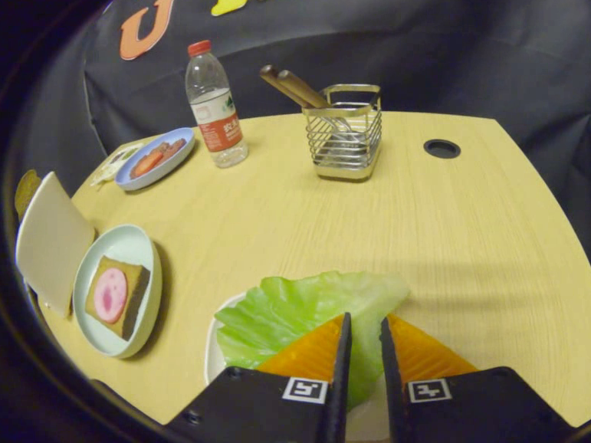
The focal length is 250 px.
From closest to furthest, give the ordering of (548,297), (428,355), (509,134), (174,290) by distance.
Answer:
(428,355), (548,297), (174,290), (509,134)

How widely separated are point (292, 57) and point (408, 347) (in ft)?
2.174

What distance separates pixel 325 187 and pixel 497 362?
0.279 m

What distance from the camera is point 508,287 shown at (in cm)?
14.9

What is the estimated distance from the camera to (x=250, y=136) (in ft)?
1.497

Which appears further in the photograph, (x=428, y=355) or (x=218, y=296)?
(x=218, y=296)

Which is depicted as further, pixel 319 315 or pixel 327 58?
pixel 327 58

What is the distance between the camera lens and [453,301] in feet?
0.531

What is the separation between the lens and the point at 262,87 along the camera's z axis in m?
0.572

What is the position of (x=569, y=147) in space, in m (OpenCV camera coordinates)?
(0.730, -0.239, 0.318)

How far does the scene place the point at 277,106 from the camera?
60.8 cm

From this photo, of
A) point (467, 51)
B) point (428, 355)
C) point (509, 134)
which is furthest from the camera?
point (509, 134)

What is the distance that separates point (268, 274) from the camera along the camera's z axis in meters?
0.232

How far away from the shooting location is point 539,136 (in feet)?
1.267

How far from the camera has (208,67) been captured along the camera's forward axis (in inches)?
10.20

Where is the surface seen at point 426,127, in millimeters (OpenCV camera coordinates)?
(214, -187, 349)

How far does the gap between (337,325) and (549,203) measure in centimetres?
30.6

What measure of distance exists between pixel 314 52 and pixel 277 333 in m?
0.627

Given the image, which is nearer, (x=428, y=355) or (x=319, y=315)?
(x=428, y=355)

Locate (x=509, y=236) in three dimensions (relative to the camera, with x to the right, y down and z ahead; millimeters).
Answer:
(211, 21, 180)

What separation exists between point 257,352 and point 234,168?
310 mm

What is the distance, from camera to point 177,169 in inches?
16.97

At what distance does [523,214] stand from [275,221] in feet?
0.941
